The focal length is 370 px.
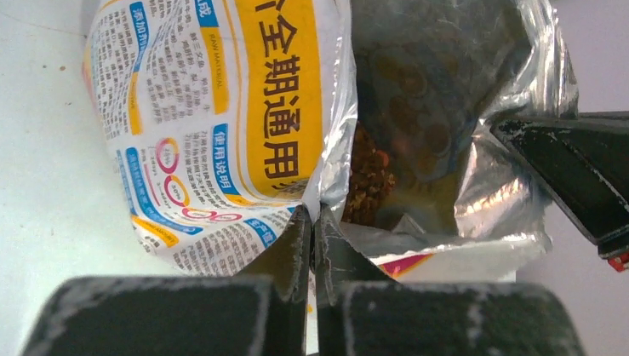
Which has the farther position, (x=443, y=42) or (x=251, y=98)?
(x=443, y=42)

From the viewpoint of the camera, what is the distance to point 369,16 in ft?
0.74

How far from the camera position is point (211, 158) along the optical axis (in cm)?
17.3

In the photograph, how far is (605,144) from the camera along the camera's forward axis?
17.9 centimetres

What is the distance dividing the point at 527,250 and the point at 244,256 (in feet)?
0.47

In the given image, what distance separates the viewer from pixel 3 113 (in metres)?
0.27

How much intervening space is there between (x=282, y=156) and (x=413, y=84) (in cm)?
13.2

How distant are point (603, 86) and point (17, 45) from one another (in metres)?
0.93

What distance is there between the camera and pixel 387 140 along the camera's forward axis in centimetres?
27.5

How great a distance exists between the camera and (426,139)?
0.827ft

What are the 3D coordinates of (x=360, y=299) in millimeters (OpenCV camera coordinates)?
(4, 11, 34)

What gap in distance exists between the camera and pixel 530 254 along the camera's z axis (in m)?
0.18

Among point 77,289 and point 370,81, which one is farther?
point 370,81

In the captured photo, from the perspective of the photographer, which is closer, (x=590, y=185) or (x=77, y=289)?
(x=77, y=289)

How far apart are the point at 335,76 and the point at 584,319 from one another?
84.6cm

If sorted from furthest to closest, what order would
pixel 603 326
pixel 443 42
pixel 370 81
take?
pixel 603 326 > pixel 370 81 > pixel 443 42

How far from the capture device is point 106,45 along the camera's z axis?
20.9 centimetres

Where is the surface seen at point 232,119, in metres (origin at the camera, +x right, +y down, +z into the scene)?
(-0.037, -0.026, 0.164)

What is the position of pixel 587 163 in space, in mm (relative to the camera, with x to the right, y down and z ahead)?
(142, -8, 187)

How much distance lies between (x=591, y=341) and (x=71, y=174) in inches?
35.45

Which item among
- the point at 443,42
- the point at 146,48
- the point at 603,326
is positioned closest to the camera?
the point at 146,48

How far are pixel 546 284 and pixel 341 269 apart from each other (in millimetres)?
872

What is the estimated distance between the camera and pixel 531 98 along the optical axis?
0.20 metres
